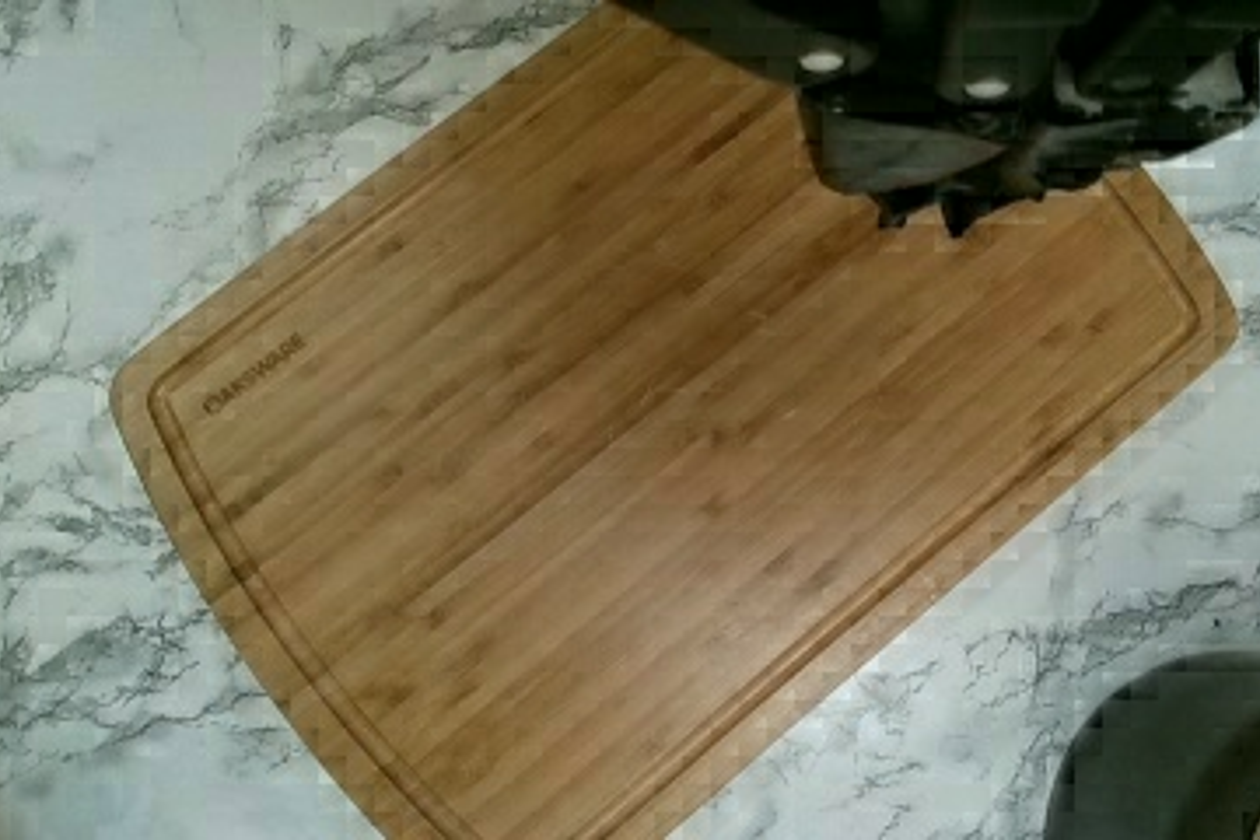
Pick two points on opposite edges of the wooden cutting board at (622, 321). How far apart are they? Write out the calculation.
Real size ≈ 29.3 cm
Edge pixels: (464, 110), (872, 653)
Apparent size = √((872 - 464)² + (653 - 110)²) = 679 px
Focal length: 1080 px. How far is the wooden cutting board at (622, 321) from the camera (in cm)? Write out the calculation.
Distance = focal length × real size / apparent size = 1080 × 29.3 / 679 = 46.6 cm
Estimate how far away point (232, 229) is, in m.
0.482
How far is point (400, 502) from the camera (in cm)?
44.9
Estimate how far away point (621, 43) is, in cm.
48.4
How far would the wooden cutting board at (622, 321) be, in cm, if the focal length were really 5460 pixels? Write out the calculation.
Distance = focal length × real size / apparent size = 5460 × 29.3 / 679 = 235.6 cm
